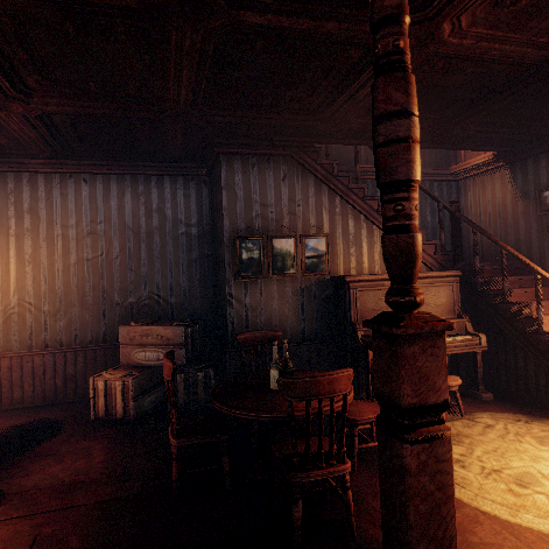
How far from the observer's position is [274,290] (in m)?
5.72

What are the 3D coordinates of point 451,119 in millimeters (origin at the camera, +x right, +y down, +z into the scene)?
(2430, -2146, 5177)

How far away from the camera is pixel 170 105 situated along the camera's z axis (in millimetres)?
4241

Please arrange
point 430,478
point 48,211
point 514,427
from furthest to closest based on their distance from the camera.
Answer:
point 48,211 > point 514,427 > point 430,478

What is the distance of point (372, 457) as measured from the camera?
3.96m

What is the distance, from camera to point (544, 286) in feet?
21.0

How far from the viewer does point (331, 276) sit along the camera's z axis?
19.2 ft

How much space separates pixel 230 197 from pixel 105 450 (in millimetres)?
3644

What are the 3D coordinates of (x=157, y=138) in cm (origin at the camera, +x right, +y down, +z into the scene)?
(-168, -196, 522)

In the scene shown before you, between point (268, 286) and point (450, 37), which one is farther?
point (268, 286)

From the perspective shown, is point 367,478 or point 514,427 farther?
point 514,427

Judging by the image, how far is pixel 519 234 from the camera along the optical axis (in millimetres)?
6917

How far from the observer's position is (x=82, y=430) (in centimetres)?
485

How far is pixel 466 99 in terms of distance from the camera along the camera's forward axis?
457 centimetres

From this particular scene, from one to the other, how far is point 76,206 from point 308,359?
455 centimetres

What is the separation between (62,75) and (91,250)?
324 centimetres

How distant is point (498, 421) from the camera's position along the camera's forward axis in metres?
4.71

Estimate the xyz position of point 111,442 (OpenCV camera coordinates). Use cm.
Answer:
(-198, 202, 448)

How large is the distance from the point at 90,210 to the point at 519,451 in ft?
21.9

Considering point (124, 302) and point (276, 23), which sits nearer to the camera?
point (276, 23)

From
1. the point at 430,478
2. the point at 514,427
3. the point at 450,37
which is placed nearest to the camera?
the point at 430,478

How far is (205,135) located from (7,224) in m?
3.54

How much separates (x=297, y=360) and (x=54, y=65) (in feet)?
15.5
